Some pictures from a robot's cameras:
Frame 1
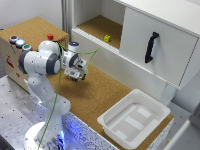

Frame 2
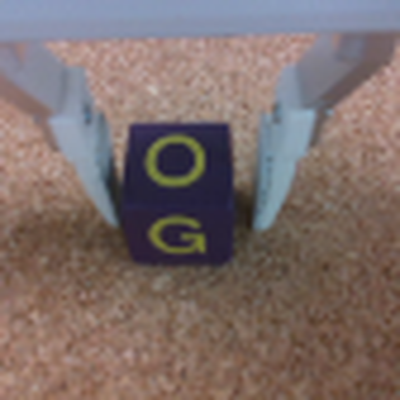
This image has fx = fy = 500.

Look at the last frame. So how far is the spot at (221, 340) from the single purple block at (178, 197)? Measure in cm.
4.8 centimetres
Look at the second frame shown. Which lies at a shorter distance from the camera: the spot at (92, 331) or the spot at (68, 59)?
The spot at (92, 331), it seems.
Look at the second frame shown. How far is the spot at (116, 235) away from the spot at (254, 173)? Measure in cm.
Close to 6.0 centimetres.
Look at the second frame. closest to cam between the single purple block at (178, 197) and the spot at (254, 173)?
That would be the single purple block at (178, 197).
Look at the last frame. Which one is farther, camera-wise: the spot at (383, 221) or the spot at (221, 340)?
The farther one is the spot at (383, 221).
